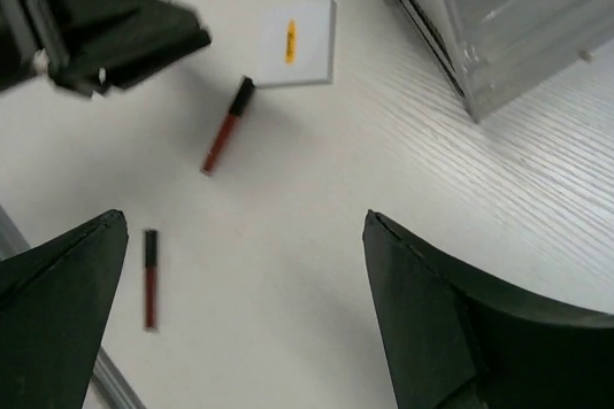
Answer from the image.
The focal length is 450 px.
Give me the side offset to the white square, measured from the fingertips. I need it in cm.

right: 3.6

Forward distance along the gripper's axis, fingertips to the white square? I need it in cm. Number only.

27.1

